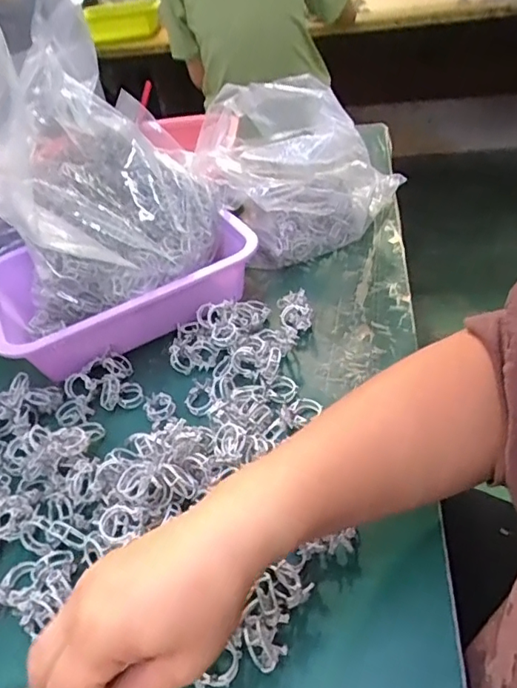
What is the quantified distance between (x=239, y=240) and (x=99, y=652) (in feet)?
1.306

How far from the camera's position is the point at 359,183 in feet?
2.031

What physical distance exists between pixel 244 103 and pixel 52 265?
1.008ft

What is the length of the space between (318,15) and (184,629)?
3.980 ft

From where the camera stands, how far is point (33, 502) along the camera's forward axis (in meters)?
0.409

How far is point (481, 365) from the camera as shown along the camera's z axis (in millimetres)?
304

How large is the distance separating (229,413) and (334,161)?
328mm

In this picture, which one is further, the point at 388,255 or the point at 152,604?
the point at 388,255

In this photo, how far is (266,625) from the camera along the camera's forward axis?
0.317 m

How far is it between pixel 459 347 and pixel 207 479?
19.6cm

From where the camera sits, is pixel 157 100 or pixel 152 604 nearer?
pixel 152 604

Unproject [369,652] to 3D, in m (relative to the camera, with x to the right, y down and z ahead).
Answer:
(0.064, 0.179, 0.309)

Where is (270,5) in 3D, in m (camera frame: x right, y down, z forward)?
(0.024, -0.673, 1.055)

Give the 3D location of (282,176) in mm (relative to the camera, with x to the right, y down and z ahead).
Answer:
(28, -193, 611)

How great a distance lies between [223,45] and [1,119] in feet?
2.678

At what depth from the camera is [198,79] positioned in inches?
49.43

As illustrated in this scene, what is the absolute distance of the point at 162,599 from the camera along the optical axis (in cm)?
23.0

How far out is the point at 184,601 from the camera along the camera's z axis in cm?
23.1

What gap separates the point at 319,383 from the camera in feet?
1.533

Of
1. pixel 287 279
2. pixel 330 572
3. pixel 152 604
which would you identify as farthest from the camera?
pixel 287 279

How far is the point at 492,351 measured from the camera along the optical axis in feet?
0.998

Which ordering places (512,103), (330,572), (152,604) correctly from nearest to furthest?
1. (152,604)
2. (330,572)
3. (512,103)

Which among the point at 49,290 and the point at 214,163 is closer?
the point at 49,290
